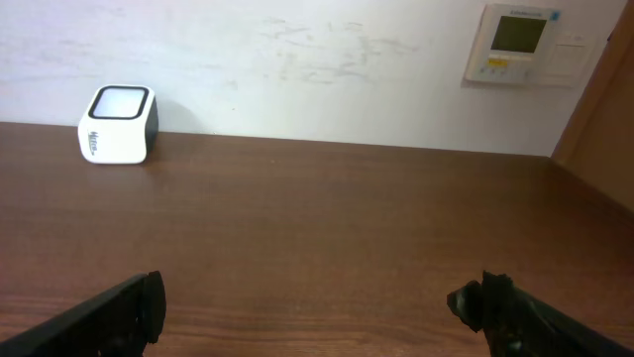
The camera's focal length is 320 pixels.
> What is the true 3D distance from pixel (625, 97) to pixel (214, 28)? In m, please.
0.704 m
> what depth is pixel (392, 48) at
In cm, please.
55.8 cm
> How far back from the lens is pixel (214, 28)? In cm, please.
53.1 cm
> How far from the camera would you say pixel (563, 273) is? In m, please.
0.364 m
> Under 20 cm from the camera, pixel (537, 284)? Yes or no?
No
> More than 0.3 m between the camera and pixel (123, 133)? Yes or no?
Yes
